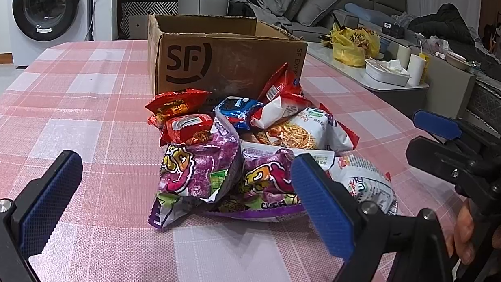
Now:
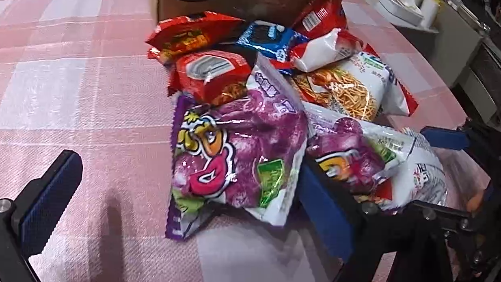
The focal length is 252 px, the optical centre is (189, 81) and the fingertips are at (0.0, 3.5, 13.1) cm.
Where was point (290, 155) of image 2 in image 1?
[230, 165]
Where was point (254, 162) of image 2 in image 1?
[208, 170]
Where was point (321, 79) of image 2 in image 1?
[274, 132]
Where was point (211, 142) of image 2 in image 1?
[182, 162]
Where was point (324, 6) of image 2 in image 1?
[281, 80]
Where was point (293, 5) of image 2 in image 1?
[258, 82]
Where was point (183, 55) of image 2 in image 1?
[171, 118]
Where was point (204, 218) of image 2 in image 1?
[177, 215]
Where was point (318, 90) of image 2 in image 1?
[273, 140]
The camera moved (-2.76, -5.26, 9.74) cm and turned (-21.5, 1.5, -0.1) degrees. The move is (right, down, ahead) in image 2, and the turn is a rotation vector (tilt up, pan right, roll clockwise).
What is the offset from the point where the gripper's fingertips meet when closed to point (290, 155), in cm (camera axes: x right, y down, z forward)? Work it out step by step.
Match in image 1: (230, 165)
Lens distortion: significant, but it mostly cancels in the depth
Corrected for the turn = (230, 165) rotated by (21.5, -1.5, 0.1) degrees = (221, 67)
Parallax in y = 67 − 155 = -88 px
Pixels from centre = 67 − 81 = -14 px
Depth = (focal length × move down − pixels from centre × move ahead) ÷ parallax = (252 × (-5.26) − (-14) × 9.74) ÷ (-88) = (-1325.52 − (-136.36)) ÷ (-88) = -1189.16 ÷ (-88) = 13.5 cm
Right of the camera ≈ 6.0 cm
Down from the camera ≈ 4.4 cm
Offset = (right, down, depth) − fingertips = (6.0, 4.4, 13.5) − (0.0, 3.5, 13.1) = (6.0, 0.9, 0.4) cm
Would the fingertips close on that exact spot? no
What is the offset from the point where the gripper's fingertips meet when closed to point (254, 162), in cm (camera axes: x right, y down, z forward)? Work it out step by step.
Match in image 1: (208, 170)
Lens distortion: small
Corrected for the turn = (208, 170) rotated by (21.5, -1.5, 0.1) degrees = (200, 72)
Parallax in y = 72 − 162 = -90 px
Pixels from centre = 72 − 81 = -9 px
Depth = (focal length × move down − pixels from centre × move ahead) ÷ parallax = (252 × (-5.26) − (-9) × 9.74) ÷ (-90) = (-1325.52 − (-87.66)) ÷ (-90) = -1237.86 ÷ (-90) = 13.8 cm
Right of the camera ≈ 3.8 cm
Down from the camera ≈ 4.7 cm
Offset = (right, down, depth) − fingertips = (3.8, 4.7, 13.8) − (0.0, 3.5, 13.1) = (3.8, 1.2, 0.7) cm
Would the fingertips close on that exact spot? maybe
